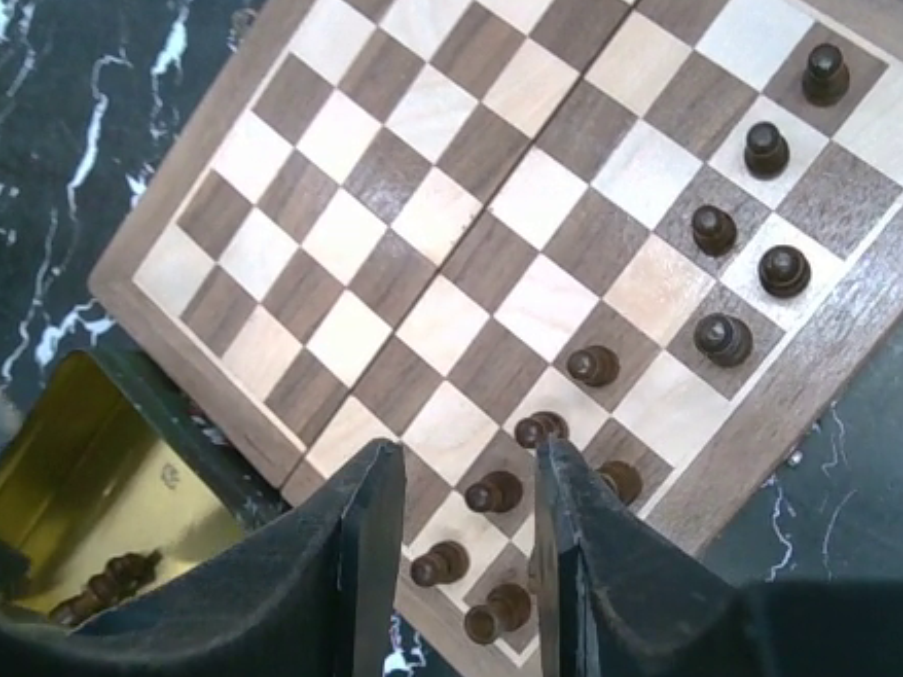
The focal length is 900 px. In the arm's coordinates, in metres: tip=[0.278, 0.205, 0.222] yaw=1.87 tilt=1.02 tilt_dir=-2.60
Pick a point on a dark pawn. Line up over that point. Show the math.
Dark pawn: at (723, 334)
Spot straight below the gripper: (671, 450)
Offset right in the image ≈ 0.024 m
Offset up in the image ≈ 0.037 m
Image right, in the arm's axes = (cos(yaw), sin(yaw)) = (cos(1.87), sin(1.87)) = (-0.295, 0.956)
Image up, in the arm's axes = (-sin(yaw), cos(yaw)) = (-0.956, -0.295)
Move = offset right × image right + offset up × image up = 0.024 × (-0.295, 0.956) + 0.037 × (-0.956, -0.295) = (-0.042, 0.012) m
New position = tip + move = (0.278, 0.205) + (-0.042, 0.012) = (0.236, 0.217) m
Length of the move = √((-0.042)² + 0.012²) = 0.044 m
Lined up to begin with (within 0.02 m)? 0.044 ≥ 0.02, so no
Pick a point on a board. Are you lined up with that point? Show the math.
Board: at (542, 25)
Spot straight below the gripper: (671, 450)
Offset right in the image ≈ -0.043 m
Offset up in the image ≈ 0.162 m
Image right, in the arm's axes = (cos(yaw), sin(yaw)) = (cos(1.87), sin(1.87)) = (-0.295, 0.956)
Image up, in the arm's axes = (-sin(yaw), cos(yaw)) = (-0.956, -0.295)
Move = offset right × image right + offset up × image up = -0.043 × (-0.295, 0.956) + 0.162 × (-0.956, -0.295) = (-0.142, -0.089) m
New position = tip + move = (0.278, 0.205) + (-0.142, -0.089) = (0.136, 0.116) m
Length of the move = √((-0.142)² + (-0.089)²) = 0.168 m
Lined up (within 0.02 m)? 0.168 ≥ 0.02, so no
